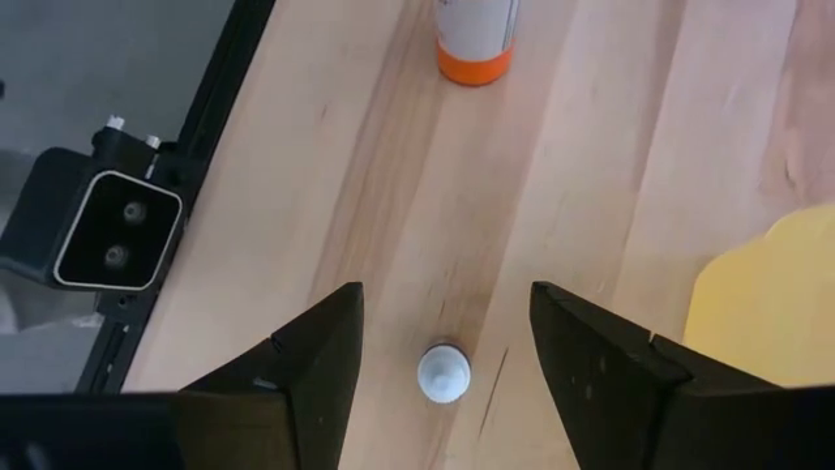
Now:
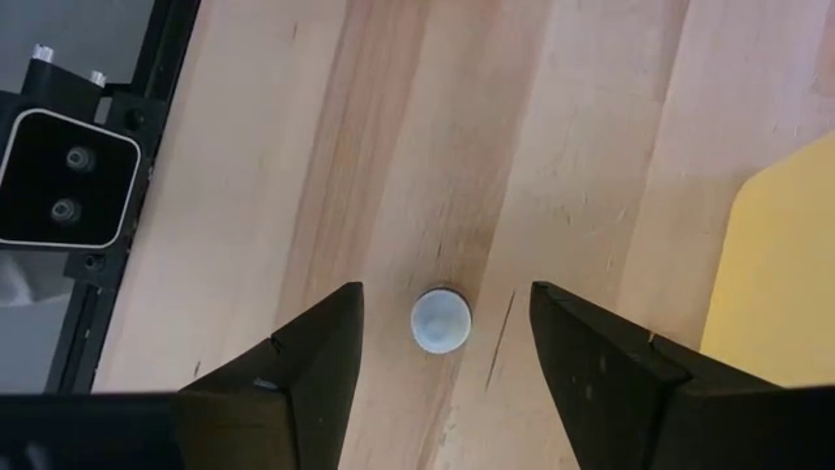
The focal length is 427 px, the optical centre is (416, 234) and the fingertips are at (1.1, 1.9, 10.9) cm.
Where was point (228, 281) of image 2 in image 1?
[249, 328]
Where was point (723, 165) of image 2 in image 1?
[688, 250]
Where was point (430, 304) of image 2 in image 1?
[434, 358]
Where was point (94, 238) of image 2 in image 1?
[135, 281]
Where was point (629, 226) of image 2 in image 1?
[608, 298]
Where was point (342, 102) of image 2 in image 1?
[362, 175]
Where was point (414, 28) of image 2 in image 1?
[429, 116]
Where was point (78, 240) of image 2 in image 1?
[123, 283]
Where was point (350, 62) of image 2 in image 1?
[371, 141]
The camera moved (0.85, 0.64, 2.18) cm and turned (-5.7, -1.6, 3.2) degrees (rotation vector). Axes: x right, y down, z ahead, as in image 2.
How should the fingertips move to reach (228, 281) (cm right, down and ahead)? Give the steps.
Same point in image 1: (249, 328)
Lens distortion: small
Without the rotation = (249, 328) rotated by (5.7, 1.6, -3.2) degrees = (270, 292)
Shift in x = 270 − 228 = 42 px
Pixels from centre = 270 − 416 = -146 px
Depth = (focal length × move right − pixels from centre × move ahead) ÷ shift = (427 × 0.85 − (-146) × 2.18) ÷ 42 = (362.95 − (-318.28)) ÷ 42 = 681.23 ÷ 42 = 16.2 cm
Right of the camera = (x − centre x) × depth ÷ focal length = (228 − 416) × 16.2 ÷ 427 = -7.1 cm
Down from the camera = (y − centre y) × depth ÷ focal length = (281 − 234) × 16.2 ÷ 427 = 1.8 cm
Offset = (right, down, depth) − fingertips = (-7.1, 1.8, 16.2) − (1.1, 1.9, 10.9) = (-8.2, -0.1, 5.3) cm
Between the fingers? no
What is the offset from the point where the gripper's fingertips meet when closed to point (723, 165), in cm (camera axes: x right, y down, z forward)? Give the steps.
Same point in image 1: (688, 250)
Lens distortion: small
Without the rotation = (688, 250) rotated by (5.7, 1.6, -3.2) degrees = (705, 192)
Shift in y = 192 − 165 = 27 px
Pixels from centre = 192 − 234 = -42 px
Depth = (focal length × move down − pixels from centre × move ahead) ÷ shift = (427 × 0.64 − (-42) × 2.18) ÷ 27 = (273.28 − (-91.56)) ÷ 27 = 364.84 ÷ 27 = 13.5 cm
Right of the camera = (x − centre x) × depth ÷ focal length = (723 − 416) × 13.5 ÷ 427 = 9.7 cm
Down from the camera = (y − centre y) × depth ÷ focal length = (165 − 234) × 13.5 ÷ 427 = -2.2 cm
Offset = (right, down, depth) − fingertips = (9.7, -2.2, 13.5) − (1.1, 1.9, 10.9) = (8.6, -4.1, 2.6) cm
Between the fingers? no
